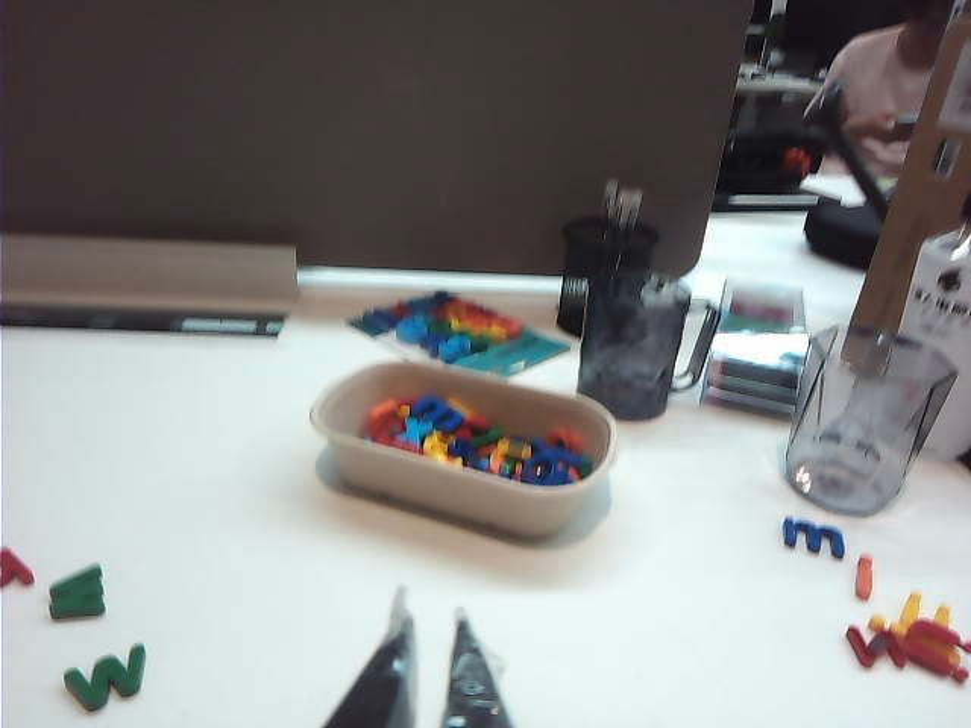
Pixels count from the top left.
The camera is twenty-eight centimetres above the table.
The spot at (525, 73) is twenty-two centimetres above the table.
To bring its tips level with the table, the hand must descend twenty centimetres.
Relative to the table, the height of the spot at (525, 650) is zero centimetres.
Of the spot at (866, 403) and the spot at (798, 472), the spot at (866, 403) is higher.
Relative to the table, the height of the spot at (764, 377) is three centimetres.
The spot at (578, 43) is twenty-five centimetres above the table.
